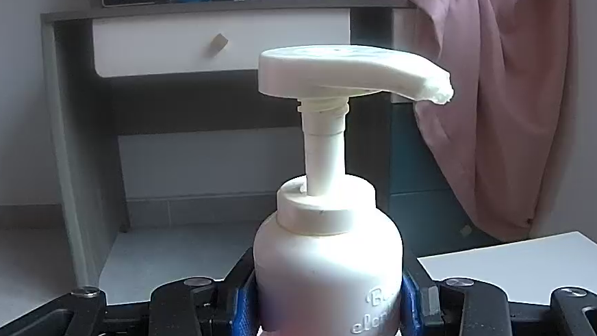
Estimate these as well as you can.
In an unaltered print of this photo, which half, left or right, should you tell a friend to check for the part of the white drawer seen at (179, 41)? left
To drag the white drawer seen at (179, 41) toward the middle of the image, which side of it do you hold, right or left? right
